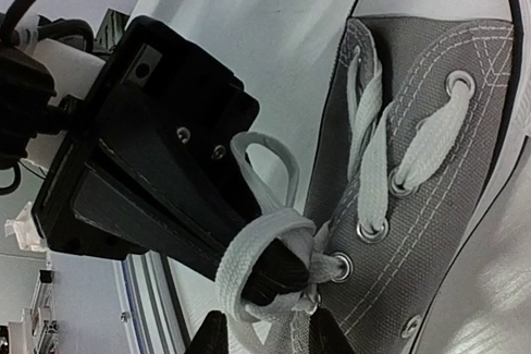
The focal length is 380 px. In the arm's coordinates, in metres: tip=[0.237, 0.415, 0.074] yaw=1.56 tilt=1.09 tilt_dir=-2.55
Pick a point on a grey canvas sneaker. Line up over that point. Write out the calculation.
Grey canvas sneaker: at (431, 113)
Going straight down, the gripper lands at: (406, 296)
Offset right in the picture ≈ 0.040 m
Offset up in the picture ≈ 0.055 m
Picture right, in the arm's axes = (cos(yaw), sin(yaw)) = (cos(1.56), sin(1.56)) = (0.011, 1.000)
Picture up, in the arm's axes = (-sin(yaw), cos(yaw)) = (-1.000, 0.011)
Move = offset right · picture right + offset up · picture up = 0.040 · (0.011, 1.000) + 0.055 · (-1.000, 0.011) = (-0.055, 0.041) m
Goal = tip + move = (0.237, 0.415) + (-0.055, 0.041) = (0.182, 0.456) m
Length of the move = √((-0.055)² + 0.041²) = 0.069 m
Lined up to begin with (within 0.02 m)? 0.069 ≥ 0.02, so no
